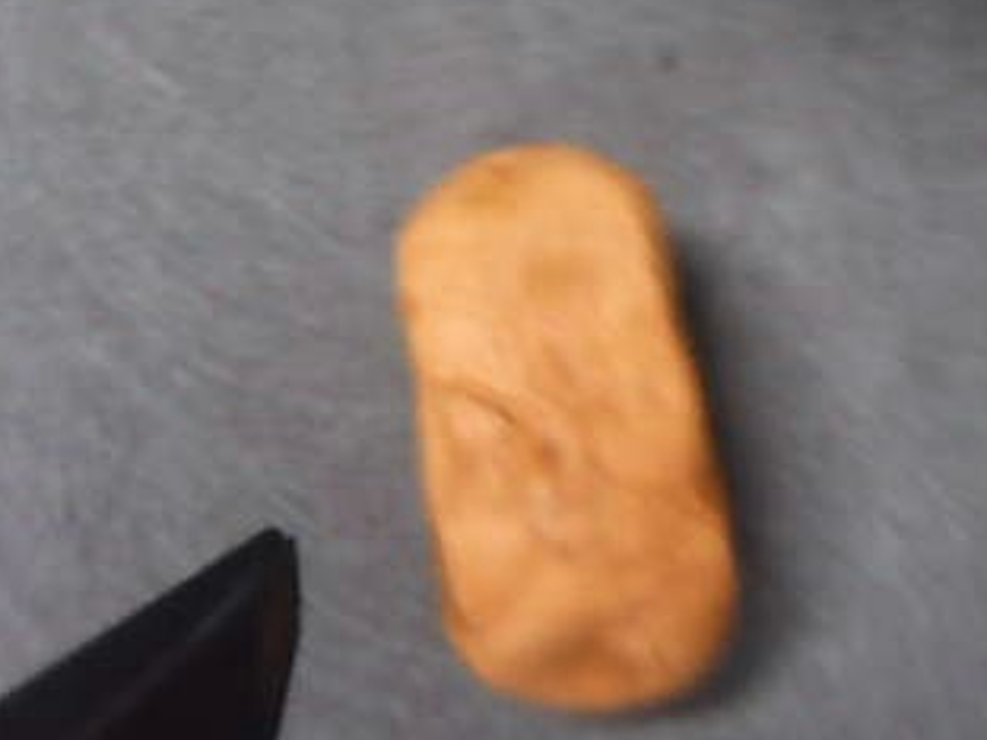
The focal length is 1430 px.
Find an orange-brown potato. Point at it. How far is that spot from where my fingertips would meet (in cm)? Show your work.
Where the fingertips would meet: pixel (681, 573), depth ≈ 12.3 cm
Orange-brown potato: pixel (569, 420), depth ≈ 22.6 cm
Forward = object depth - fingertip depth = 22.6 - 12.3 = 10.3 cm
Right of the fingertips ≈ -1.7 cm
Down from the fingertips ≈ 0.1 cm
Straight-line distance = √(forward² + right² + down²) = √(10.3² + (-1.7)² + 0.1²) = 10.4 cm
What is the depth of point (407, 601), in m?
0.26
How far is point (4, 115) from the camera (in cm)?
27.5
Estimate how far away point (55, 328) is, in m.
0.26
